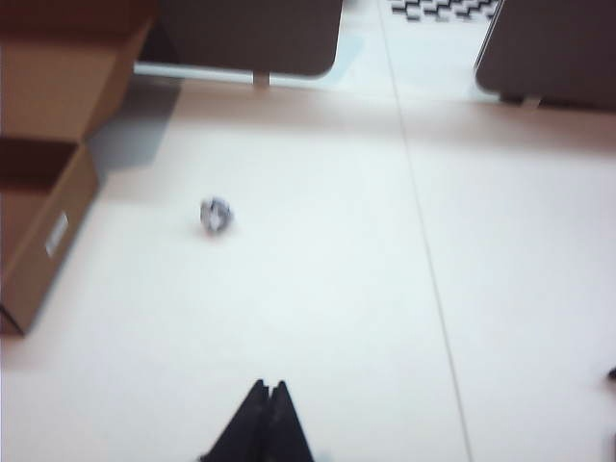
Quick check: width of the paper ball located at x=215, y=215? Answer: Roughly 3.1 cm.
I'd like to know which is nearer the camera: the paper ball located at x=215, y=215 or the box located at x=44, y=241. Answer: The box is in front.
